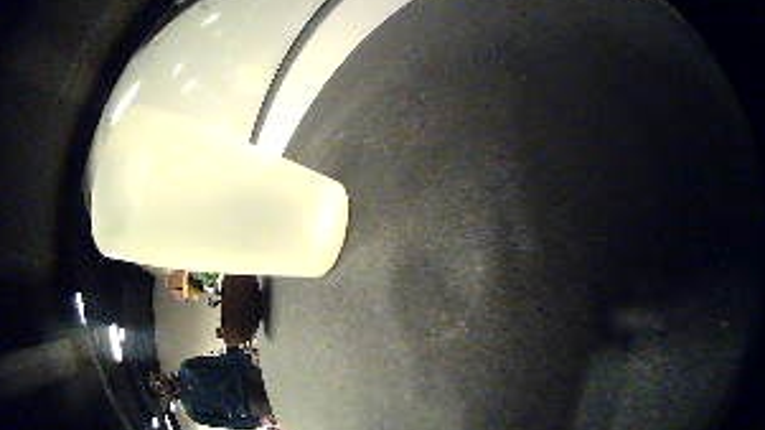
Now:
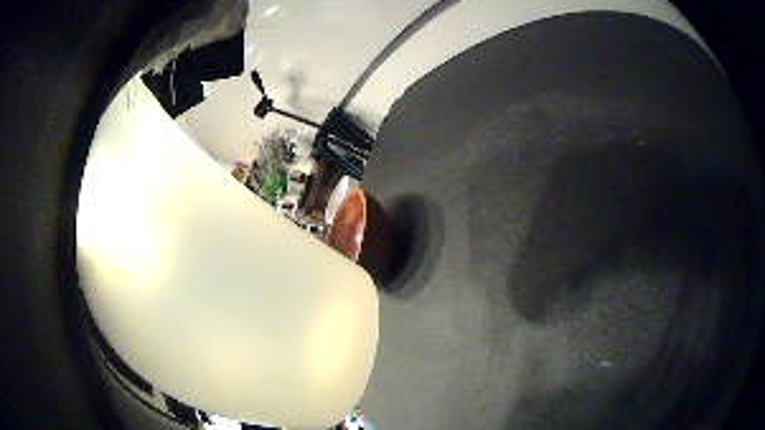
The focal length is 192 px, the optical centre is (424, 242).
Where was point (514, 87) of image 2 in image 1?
[307, 138]
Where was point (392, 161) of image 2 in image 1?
hidden
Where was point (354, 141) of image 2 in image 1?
hidden
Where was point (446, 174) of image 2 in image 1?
hidden
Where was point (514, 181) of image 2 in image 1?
hidden
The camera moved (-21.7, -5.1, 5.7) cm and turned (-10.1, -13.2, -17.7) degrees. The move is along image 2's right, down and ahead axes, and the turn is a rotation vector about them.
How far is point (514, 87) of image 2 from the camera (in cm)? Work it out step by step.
In image 1: (307, 138)
Lens distortion: too large to triangulate
Depth by eye ≈ 23.0 cm
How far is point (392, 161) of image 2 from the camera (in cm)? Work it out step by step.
In image 1: hidden, so can't triangulate
Depth by eye ≈ 45.8 cm
